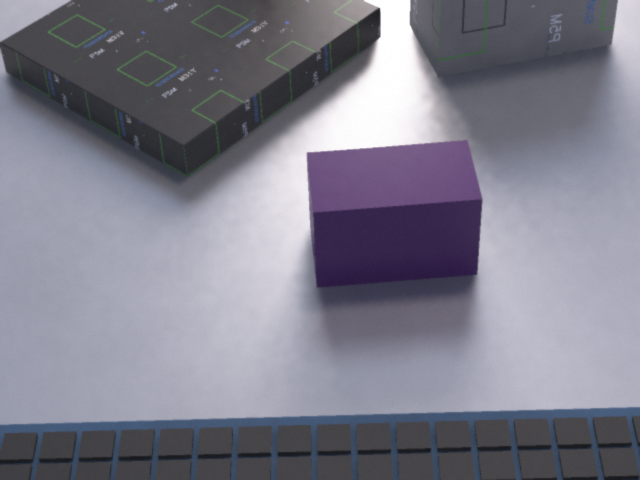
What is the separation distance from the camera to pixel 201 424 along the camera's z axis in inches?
25.74

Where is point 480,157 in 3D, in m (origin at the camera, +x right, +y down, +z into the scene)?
(0.098, -0.050, 0.814)

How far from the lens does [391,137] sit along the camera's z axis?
2.726ft

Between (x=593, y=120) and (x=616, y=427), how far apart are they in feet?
0.84

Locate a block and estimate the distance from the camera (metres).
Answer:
[394,213], 0.705 metres

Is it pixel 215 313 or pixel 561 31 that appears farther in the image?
pixel 561 31

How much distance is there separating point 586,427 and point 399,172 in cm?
17.2

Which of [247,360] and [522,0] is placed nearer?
[247,360]

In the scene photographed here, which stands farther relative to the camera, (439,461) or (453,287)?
(453,287)

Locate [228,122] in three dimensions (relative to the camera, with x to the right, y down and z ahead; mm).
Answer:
(-56, -72, 816)

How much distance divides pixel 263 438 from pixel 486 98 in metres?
0.31

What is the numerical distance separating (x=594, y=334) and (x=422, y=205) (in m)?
0.11

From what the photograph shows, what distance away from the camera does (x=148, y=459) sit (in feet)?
2.10

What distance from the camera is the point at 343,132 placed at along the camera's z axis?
0.84 metres

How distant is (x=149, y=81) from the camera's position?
839 millimetres

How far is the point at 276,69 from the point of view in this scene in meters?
0.84

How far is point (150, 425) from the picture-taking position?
2.147ft

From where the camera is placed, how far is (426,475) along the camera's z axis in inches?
24.55
